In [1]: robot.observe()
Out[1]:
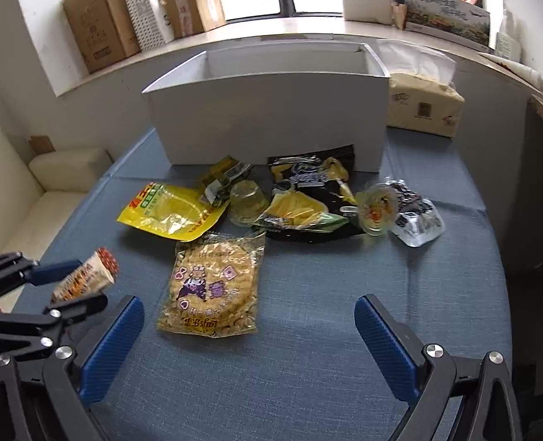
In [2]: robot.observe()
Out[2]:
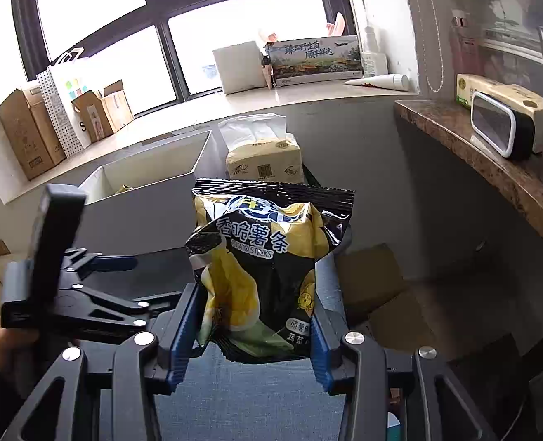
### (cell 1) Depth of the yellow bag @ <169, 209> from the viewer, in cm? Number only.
25.7

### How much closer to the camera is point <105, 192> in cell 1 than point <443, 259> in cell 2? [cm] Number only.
50.3

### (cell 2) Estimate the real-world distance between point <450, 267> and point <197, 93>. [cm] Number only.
132.8

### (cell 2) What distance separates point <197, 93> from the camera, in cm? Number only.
99.2

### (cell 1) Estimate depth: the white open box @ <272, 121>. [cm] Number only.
26.5

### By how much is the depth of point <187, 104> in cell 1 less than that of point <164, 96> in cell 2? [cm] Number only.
72.3

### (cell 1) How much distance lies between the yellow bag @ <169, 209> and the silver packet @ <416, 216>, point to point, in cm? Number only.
25.4

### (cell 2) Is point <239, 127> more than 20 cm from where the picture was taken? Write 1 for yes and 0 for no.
1

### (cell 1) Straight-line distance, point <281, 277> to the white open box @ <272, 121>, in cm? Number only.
16.6

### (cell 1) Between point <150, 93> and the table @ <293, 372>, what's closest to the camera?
table @ <293, 372>

